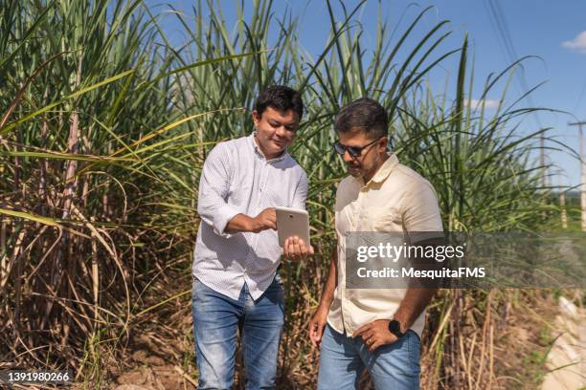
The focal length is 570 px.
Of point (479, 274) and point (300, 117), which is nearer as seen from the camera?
point (300, 117)

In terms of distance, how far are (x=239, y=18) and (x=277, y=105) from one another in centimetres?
82

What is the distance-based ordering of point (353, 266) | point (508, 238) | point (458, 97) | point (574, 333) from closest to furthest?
point (353, 266), point (458, 97), point (508, 238), point (574, 333)

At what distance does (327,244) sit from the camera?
2.52m

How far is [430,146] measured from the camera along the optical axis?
2.24 meters

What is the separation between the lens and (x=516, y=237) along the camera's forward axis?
2793mm

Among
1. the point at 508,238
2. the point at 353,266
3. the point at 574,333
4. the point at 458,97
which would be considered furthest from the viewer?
the point at 574,333

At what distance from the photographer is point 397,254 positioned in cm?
161

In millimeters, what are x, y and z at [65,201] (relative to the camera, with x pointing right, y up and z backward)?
(-870, -24, -2197)

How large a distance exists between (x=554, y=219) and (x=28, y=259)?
412 cm

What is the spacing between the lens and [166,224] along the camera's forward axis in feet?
9.39

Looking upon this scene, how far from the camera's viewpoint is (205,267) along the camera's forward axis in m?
1.95

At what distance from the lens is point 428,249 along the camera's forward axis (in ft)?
5.06

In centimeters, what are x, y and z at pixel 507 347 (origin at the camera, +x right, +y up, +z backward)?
(123, -88, -331)

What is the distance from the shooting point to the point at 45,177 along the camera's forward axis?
7.11ft

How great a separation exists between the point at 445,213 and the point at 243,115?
946 mm

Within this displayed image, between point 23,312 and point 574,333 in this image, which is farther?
point 574,333

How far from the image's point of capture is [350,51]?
237 centimetres

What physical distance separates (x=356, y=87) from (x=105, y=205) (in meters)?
1.20

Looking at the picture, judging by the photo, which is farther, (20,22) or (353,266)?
(20,22)

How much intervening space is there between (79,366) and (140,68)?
1444 millimetres

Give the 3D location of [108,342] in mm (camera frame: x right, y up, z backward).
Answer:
(-777, -624, -2422)

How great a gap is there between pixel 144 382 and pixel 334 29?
170 cm
